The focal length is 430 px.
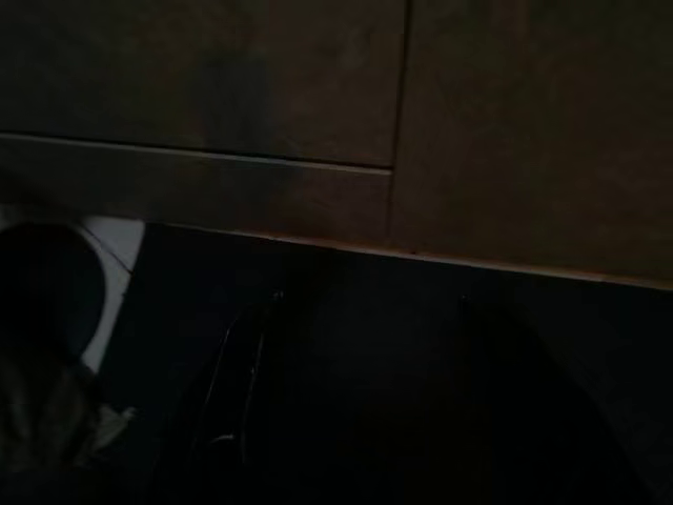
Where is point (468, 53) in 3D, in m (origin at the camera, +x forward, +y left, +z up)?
(0.270, -0.085, 0.122)

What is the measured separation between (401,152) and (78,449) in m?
0.661

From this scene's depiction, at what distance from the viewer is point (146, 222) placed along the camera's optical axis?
2.587ft

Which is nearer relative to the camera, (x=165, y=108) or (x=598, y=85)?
(x=598, y=85)

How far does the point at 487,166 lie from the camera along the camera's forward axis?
38.9 centimetres

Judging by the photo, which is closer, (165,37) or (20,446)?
(165,37)

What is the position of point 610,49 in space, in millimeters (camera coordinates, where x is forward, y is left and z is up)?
(251, -164, 115)

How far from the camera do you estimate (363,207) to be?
1.705 feet

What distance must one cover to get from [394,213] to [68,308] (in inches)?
24.58

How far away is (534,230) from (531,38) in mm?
302

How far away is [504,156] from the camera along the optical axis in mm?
369

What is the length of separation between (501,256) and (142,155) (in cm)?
49.3

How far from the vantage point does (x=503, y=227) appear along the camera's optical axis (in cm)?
51.0

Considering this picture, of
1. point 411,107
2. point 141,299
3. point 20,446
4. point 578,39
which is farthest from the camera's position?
point 141,299

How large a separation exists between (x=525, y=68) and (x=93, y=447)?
30.65 inches

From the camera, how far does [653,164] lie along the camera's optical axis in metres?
0.348

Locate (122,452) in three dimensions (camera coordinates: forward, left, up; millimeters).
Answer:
(661, 341, -336)

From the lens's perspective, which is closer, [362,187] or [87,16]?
[87,16]

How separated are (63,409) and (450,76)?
708 mm

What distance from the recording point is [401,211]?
51.4 cm

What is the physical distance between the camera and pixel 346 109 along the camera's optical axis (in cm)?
34.4

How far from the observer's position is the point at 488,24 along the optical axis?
9.77 inches

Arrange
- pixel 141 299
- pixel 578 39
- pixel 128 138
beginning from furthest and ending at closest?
pixel 141 299
pixel 128 138
pixel 578 39
